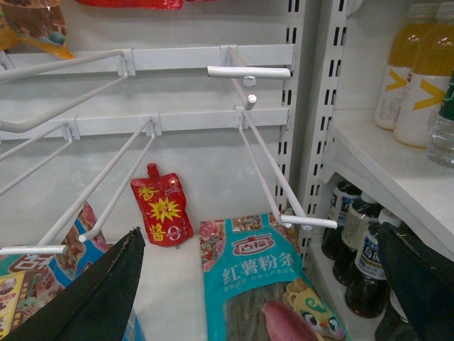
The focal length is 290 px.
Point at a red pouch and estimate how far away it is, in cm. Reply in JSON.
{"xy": [159, 195], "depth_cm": 54.7}
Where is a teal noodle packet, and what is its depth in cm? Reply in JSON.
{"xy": [259, 288], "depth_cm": 44.0}
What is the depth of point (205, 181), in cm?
55.9
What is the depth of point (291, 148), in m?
0.560
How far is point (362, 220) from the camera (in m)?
0.479
